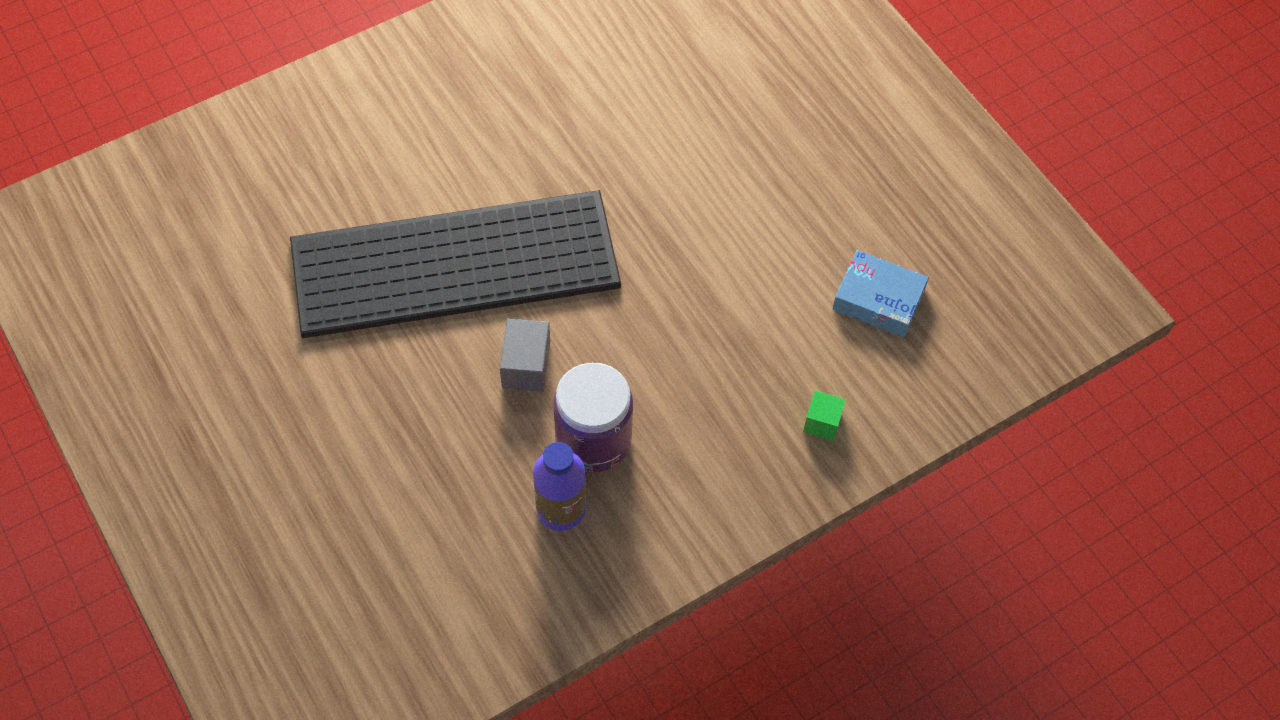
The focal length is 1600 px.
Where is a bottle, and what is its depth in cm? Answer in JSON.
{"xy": [559, 487], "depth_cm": 157.6}
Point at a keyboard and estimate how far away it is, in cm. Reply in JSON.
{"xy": [452, 263], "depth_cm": 179.4}
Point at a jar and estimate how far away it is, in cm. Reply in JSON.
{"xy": [594, 415], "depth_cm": 160.6}
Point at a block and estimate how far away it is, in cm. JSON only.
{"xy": [824, 415], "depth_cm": 169.1}
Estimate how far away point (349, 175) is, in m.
1.87
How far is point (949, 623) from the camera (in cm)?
238.5
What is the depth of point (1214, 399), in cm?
258.1
